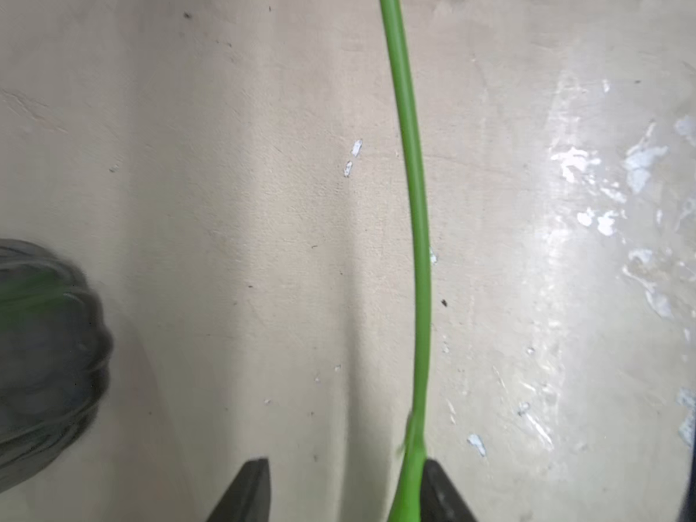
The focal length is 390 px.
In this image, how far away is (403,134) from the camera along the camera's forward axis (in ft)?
0.551

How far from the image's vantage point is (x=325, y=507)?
0.177 m

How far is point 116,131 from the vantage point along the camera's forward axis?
7.31 inches

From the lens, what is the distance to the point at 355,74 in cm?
17.0

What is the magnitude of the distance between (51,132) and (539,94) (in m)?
0.226

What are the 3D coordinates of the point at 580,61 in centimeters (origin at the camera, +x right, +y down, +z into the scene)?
(9.3, -7.5, 15.8)

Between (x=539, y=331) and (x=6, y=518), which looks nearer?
(x=539, y=331)

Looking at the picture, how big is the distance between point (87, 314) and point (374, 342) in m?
0.134

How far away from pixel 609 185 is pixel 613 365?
2.65 inches

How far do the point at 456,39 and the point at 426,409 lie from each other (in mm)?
147

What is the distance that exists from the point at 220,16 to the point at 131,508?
0.733 feet

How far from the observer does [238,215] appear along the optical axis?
0.587ft

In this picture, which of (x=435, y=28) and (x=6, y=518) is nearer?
(x=435, y=28)

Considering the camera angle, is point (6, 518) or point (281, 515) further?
point (6, 518)

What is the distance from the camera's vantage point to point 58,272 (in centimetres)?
18.2

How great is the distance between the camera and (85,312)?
18.0 centimetres

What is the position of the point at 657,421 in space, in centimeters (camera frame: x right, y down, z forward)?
(12.2, 6.0, 15.8)

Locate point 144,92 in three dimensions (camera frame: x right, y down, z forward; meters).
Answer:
(-0.096, -0.075, 0.183)

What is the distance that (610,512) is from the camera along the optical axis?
16.2cm

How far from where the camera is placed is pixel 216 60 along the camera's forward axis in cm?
17.8

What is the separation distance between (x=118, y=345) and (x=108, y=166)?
0.267ft
